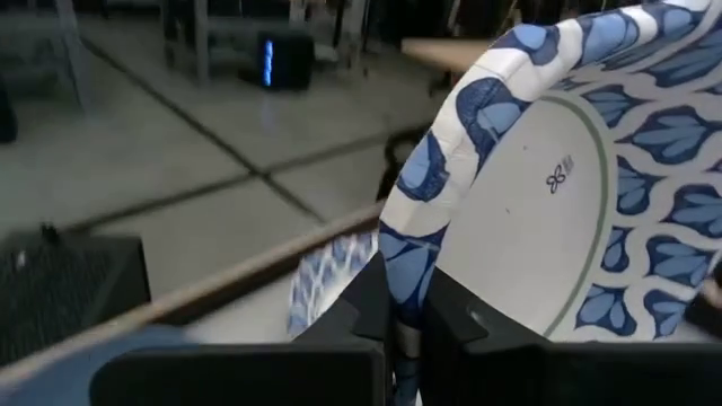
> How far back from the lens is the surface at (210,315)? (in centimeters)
I'd say 37.9 centimeters.
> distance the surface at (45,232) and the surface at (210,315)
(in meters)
roughly 0.589 meters
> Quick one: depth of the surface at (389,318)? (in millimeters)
Maybe 71 millimeters.
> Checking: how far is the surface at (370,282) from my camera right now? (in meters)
Around 0.082 meters.
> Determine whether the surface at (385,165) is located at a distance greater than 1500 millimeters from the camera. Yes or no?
yes
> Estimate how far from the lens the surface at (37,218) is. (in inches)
Depth: 57.2 inches.
